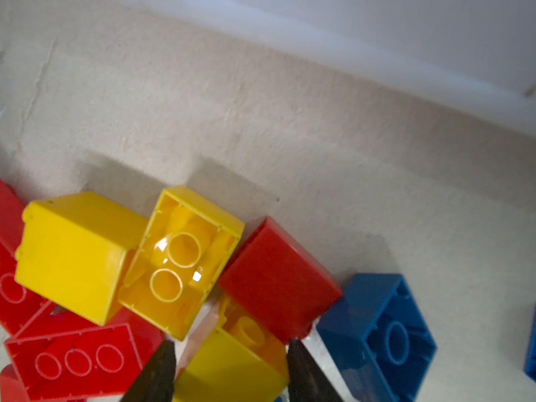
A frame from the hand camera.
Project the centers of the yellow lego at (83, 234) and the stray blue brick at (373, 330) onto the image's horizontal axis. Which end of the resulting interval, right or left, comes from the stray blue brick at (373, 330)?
Right
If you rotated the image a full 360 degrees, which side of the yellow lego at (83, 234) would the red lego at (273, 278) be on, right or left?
Right
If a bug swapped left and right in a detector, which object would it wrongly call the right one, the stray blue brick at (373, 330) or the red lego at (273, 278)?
The red lego
